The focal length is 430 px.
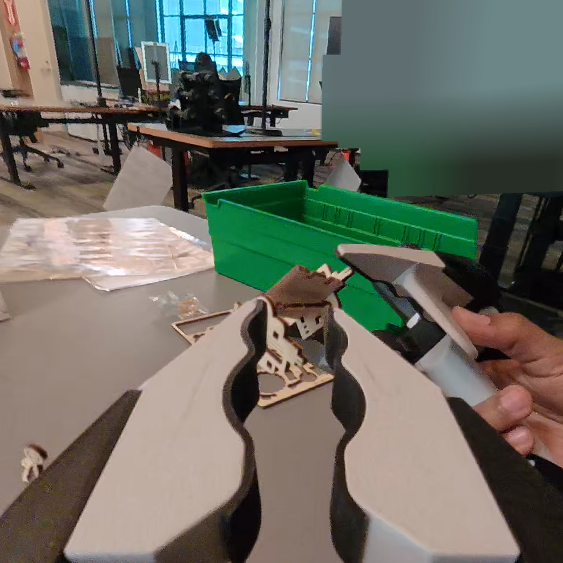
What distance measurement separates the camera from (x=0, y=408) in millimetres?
322

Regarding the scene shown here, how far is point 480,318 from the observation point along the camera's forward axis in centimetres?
21.1

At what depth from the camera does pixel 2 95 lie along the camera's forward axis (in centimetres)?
508.1

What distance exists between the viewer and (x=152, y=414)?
87 millimetres

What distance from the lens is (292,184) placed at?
697 millimetres

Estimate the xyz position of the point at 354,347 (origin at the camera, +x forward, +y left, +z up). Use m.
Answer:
(0.108, -0.019, -0.018)

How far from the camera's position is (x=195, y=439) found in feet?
0.263

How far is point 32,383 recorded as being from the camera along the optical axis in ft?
1.160

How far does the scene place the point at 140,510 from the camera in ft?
0.216

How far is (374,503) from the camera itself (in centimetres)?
6.5

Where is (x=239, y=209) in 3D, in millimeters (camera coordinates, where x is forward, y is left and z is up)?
(532, 47, 77)

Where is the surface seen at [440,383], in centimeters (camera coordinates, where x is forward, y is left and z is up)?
(23.6, -9.1, -5.9)
